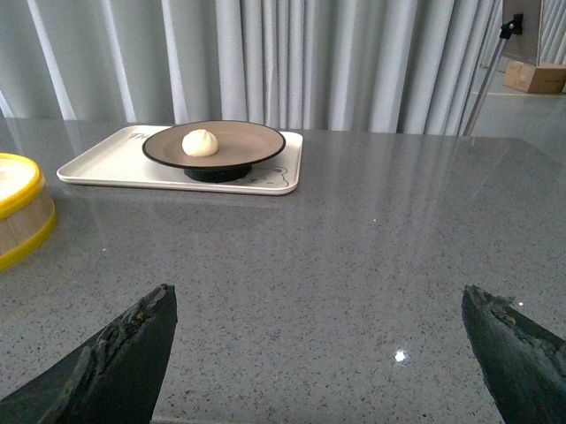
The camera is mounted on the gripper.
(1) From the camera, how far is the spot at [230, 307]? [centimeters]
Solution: The camera is 32.2 centimeters from the spot at [230, 307].
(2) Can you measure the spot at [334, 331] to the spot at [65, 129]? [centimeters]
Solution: That's roughly 77.3 centimeters.
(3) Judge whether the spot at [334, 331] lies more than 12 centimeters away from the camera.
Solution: yes
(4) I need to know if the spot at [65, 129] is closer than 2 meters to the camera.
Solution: yes
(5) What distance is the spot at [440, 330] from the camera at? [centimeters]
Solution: The camera is 30.2 centimeters from the spot at [440, 330].
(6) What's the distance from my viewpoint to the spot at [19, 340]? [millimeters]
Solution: Approximately 286 millimeters.
